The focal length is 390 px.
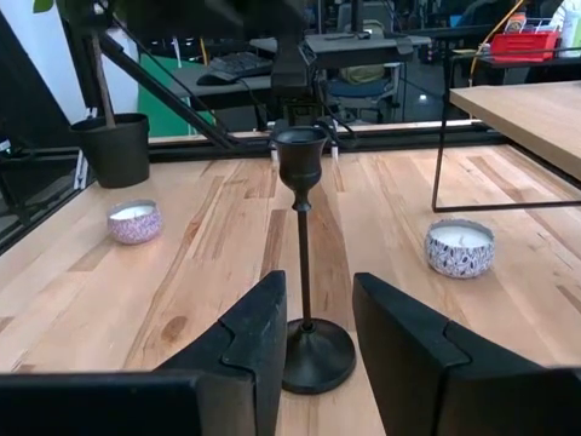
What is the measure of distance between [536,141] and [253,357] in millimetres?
273

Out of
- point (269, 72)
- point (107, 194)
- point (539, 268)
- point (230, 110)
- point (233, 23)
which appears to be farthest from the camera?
point (269, 72)

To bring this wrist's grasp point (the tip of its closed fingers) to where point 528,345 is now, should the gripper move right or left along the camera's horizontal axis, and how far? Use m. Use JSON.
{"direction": "right", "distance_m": 0.165}

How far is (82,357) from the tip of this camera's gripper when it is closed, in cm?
27.9

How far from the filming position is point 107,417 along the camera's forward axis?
3.5 cm

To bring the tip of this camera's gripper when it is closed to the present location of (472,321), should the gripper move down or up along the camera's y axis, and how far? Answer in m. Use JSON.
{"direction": "down", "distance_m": 0.064}

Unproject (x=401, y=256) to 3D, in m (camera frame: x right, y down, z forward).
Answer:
(0.114, 0.039, 0.406)

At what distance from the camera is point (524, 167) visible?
595 mm

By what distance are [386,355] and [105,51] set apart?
72.9 centimetres

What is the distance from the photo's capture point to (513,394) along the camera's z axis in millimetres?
44

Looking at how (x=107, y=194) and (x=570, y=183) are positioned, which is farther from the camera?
(x=107, y=194)

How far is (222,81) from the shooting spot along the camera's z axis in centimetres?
112.2

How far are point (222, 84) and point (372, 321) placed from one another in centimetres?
112.7

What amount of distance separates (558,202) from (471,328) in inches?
10.98

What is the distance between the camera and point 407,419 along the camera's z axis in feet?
0.236

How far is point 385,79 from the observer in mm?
3081

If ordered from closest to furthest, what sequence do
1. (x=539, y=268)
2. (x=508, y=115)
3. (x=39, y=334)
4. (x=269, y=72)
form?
(x=508, y=115), (x=39, y=334), (x=539, y=268), (x=269, y=72)

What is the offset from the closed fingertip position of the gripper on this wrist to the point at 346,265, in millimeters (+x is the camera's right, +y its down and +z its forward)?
(46, 29, 288)

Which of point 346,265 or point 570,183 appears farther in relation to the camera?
point 570,183

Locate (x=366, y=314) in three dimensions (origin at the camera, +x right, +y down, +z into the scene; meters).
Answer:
(0.018, 0.023, 0.092)

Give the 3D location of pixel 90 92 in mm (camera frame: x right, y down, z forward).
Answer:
(-345, -216, 673)

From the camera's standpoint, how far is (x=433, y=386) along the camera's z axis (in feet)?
0.203

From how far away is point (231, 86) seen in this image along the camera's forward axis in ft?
3.611

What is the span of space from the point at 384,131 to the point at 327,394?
1.965 ft

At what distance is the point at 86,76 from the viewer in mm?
658

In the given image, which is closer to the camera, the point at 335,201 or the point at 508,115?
the point at 508,115

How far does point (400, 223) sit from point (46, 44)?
343.8 centimetres
